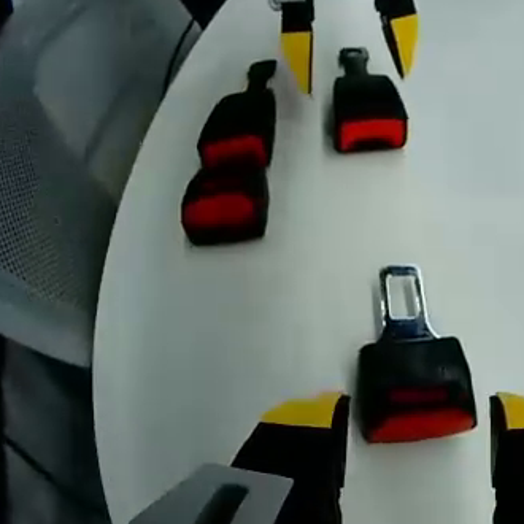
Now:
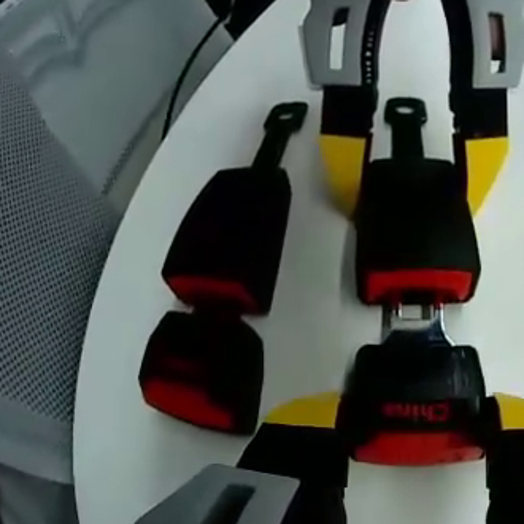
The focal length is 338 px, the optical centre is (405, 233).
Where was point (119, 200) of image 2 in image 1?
[128, 146]
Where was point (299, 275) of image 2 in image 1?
[287, 149]
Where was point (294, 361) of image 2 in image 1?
[289, 194]
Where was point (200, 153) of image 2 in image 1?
[199, 98]
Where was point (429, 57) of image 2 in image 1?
[363, 24]
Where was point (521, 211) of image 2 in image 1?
[434, 104]
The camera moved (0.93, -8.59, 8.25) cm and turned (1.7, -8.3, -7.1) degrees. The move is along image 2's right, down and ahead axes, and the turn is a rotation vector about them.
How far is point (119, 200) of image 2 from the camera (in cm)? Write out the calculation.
In image 1: (128, 146)
Lens distortion: too large to triangulate
Depth by eye ≈ 20.9 cm
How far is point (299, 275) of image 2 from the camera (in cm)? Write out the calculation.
In image 1: (287, 149)
Lens distortion: too large to triangulate
Depth by eye ≈ 16.6 cm
